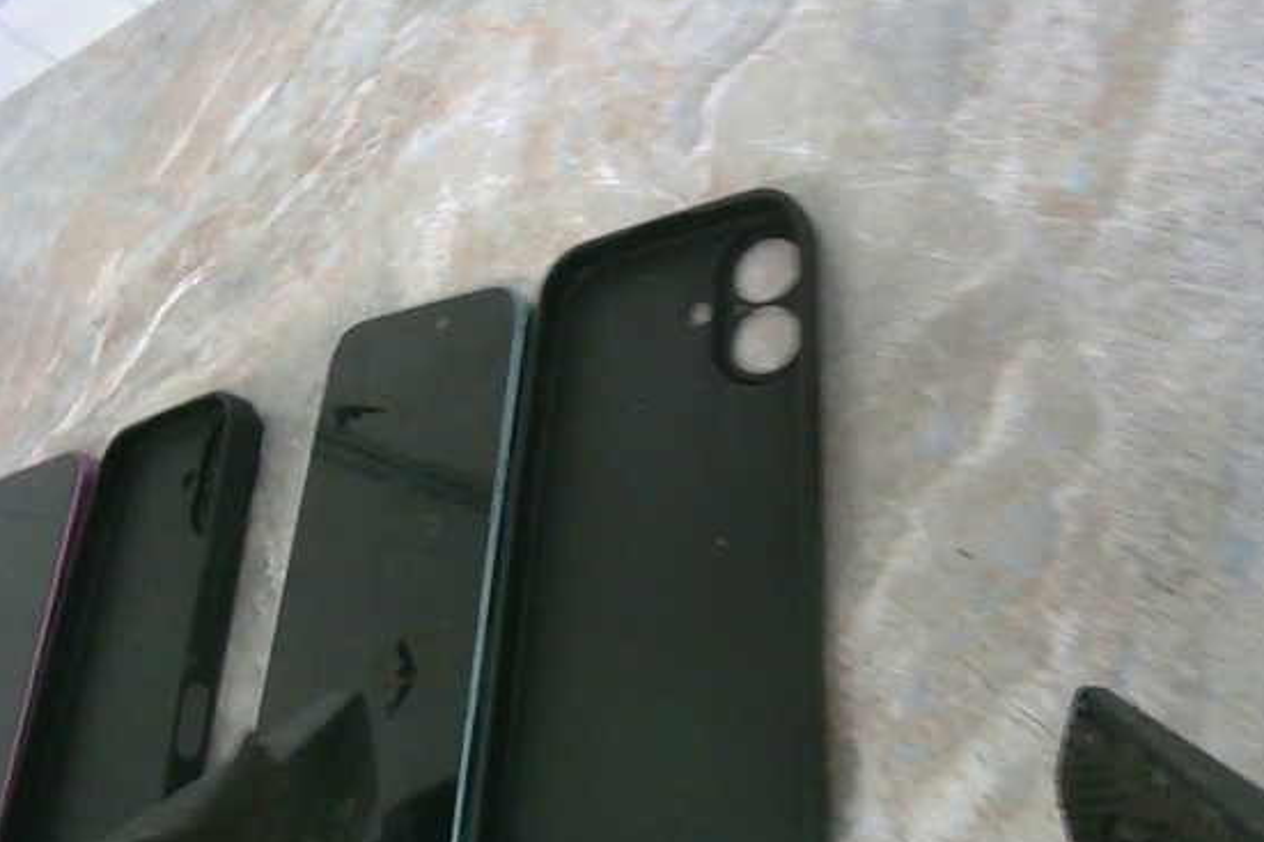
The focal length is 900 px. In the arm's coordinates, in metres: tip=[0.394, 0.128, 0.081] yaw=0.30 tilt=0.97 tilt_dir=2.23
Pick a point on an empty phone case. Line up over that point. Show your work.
Empty phone case: at (654, 574)
Where the gripper would land: (915, 771)
Offset right in the picture ≈ -0.051 m
Offset up in the picture ≈ 0.040 m
Picture right, in the arm's axes = (cos(yaw), sin(yaw)) = (cos(0.30), sin(0.30)) = (0.955, 0.296)
Picture up, in the arm's axes = (-sin(yaw), cos(yaw)) = (-0.296, 0.955)
Move = offset right × picture right + offset up × picture up = -0.051 × (0.955, 0.296) + 0.040 × (-0.296, 0.955) = (-0.061, 0.023) m
Goal = tip + move = (0.394, 0.128) + (-0.061, 0.023) = (0.333, 0.151) m
Distance to move = √((-0.061)² + 0.023²) = 0.065 m
Lined up already (within 0.02 m)? 0.065 ≥ 0.02, so no
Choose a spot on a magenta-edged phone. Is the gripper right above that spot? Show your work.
Magenta-edged phone: at (5, 643)
Where the gripper would land: (915, 771)
Offset right in the picture ≈ -0.289 m
Offset up in the picture ≈ 0.043 m
Picture right, in the arm's axes = (cos(yaw), sin(yaw)) = (cos(0.30), sin(0.30)) = (0.955, 0.296)
Picture up, in the arm's axes = (-sin(yaw), cos(yaw)) = (-0.296, 0.955)
Move = offset right × picture right + offset up × picture up = -0.289 × (0.955, 0.296) + 0.043 × (-0.296, 0.955) = (-0.289, -0.044) m
Goal = tip + move = (0.394, 0.128) + (-0.289, -0.044) = (0.105, 0.084) m
Distance to move = √((-0.289)² + (-0.044)²) = 0.292 m
Lined up (within 0.02 m)? 0.292 ≥ 0.02, so no
